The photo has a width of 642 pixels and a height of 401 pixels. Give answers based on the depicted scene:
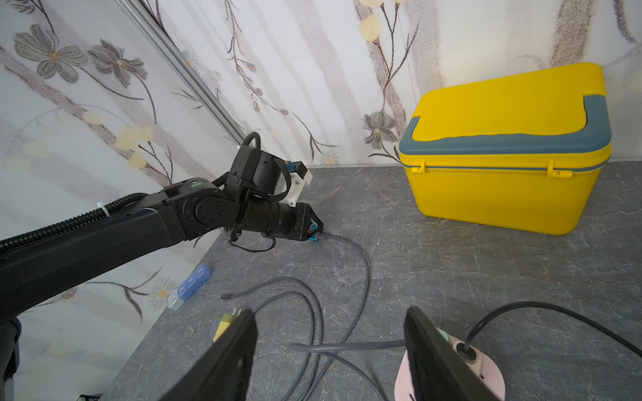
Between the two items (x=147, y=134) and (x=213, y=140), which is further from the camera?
(x=213, y=140)

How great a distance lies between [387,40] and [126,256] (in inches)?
19.34

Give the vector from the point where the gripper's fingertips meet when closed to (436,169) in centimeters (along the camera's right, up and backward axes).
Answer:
(15.8, 8.4, -22.8)

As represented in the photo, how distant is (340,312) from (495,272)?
0.240 metres

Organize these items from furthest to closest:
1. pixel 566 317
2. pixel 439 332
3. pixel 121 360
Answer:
pixel 121 360 → pixel 566 317 → pixel 439 332

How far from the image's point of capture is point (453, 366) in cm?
6.1

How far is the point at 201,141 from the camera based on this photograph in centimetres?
73.0

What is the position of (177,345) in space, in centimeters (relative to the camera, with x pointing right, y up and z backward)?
(-33.8, -32.0, -51.2)

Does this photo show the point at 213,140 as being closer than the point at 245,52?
No

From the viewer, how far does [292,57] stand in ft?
1.674

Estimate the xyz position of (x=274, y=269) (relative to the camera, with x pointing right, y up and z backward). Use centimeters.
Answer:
(-11.8, -16.2, -52.2)

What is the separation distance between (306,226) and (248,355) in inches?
13.20

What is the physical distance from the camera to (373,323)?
0.351 meters

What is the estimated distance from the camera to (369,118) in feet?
1.766

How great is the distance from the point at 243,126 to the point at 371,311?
26.51 inches

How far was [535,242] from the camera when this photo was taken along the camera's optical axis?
0.318 metres

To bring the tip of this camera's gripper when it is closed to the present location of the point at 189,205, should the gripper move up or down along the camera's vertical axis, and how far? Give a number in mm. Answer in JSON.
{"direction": "up", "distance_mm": 38}

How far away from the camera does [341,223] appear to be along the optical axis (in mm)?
515

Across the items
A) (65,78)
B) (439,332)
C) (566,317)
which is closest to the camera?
(439,332)

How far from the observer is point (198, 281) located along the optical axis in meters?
0.599

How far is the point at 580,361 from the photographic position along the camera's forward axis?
0.235m

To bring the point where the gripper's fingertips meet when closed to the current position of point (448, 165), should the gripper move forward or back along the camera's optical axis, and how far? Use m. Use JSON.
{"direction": "forward", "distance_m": 0.211}

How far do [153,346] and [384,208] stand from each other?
0.630m

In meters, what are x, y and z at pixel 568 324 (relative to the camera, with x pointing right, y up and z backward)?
(0.274, -0.137, -0.255)

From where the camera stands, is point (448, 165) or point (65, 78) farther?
point (65, 78)

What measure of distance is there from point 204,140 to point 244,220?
1.732ft

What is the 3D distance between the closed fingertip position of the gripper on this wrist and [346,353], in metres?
0.304
